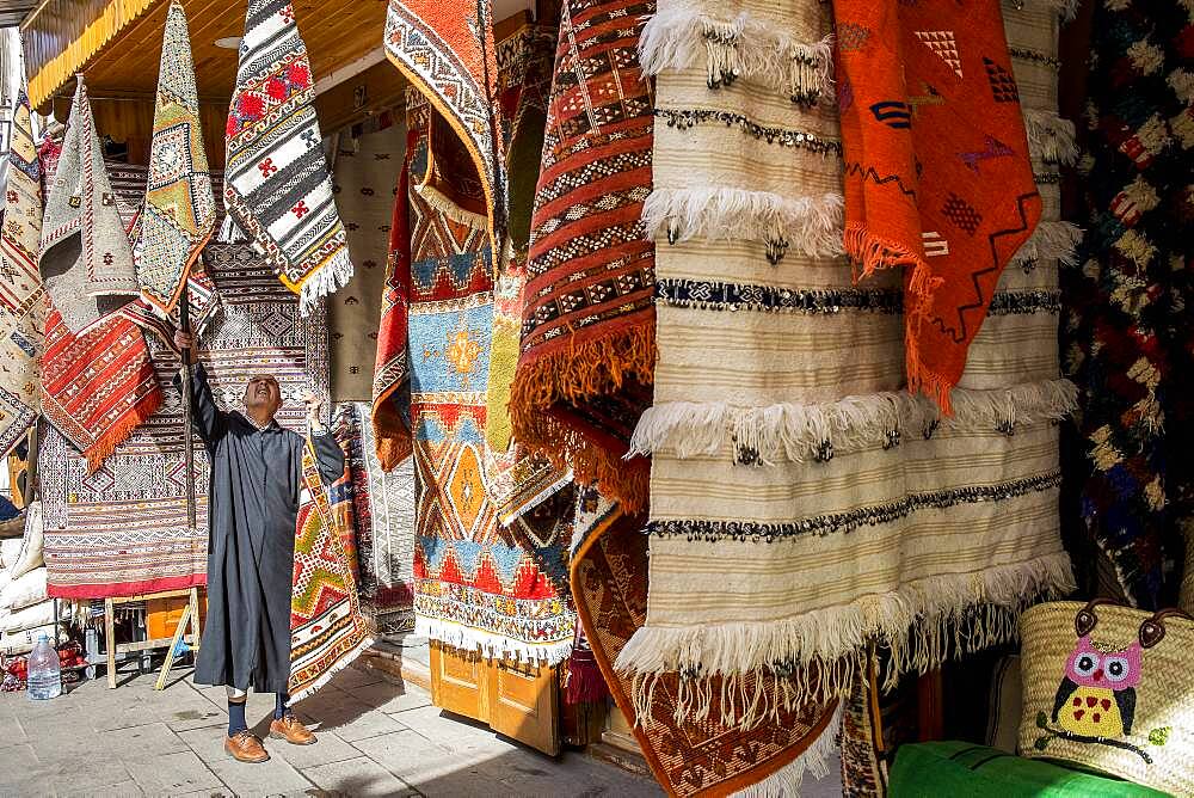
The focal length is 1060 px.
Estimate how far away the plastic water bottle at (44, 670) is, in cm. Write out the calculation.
Edge pixels: (41, 633), (45, 699)
Real size ≈ 37.5 cm
Size in pixels = √((45 - 41)² + (699 - 633)²) = 66 px
Depth = focal length × real size / size in pixels = 1060 × 37.5 / 66 = 602.3 cm
